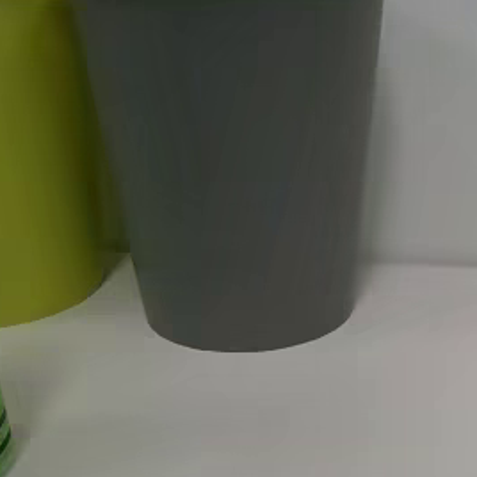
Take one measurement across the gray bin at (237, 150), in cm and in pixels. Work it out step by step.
Actual size ≈ 15.9 cm
Edges: (114, 169), (365, 159)
Size in pixels = √((365 − 114)² + (169 − 159)²) = 251 px
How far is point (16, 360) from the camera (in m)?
0.467
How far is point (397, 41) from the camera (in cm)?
52.3
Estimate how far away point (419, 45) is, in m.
0.521
